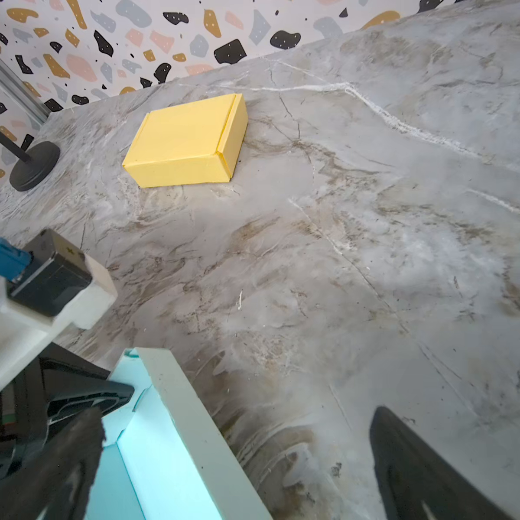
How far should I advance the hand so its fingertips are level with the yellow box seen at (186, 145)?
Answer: Around 32.3cm
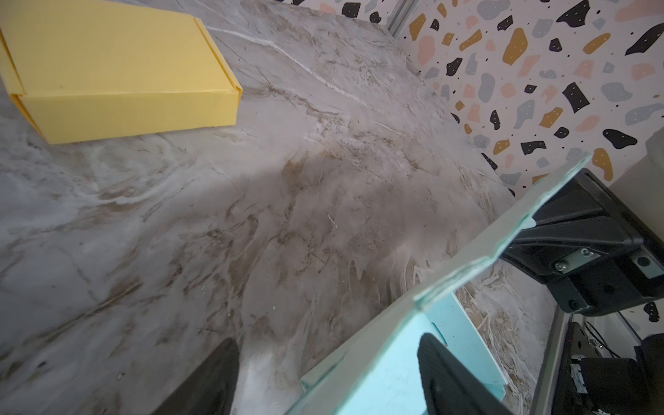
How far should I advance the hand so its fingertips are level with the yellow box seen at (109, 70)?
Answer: Around 15.0cm
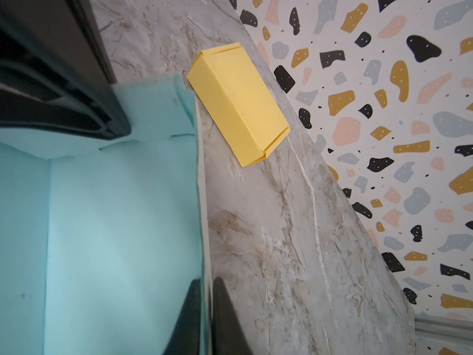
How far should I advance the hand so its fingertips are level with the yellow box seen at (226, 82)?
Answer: Around 22.6cm
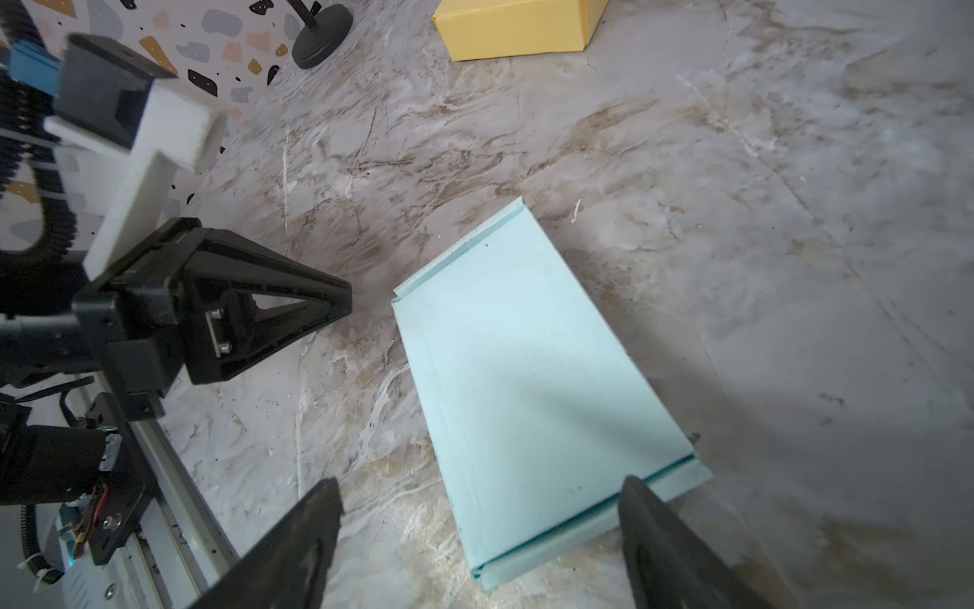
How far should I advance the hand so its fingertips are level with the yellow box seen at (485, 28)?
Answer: Around 32.6cm
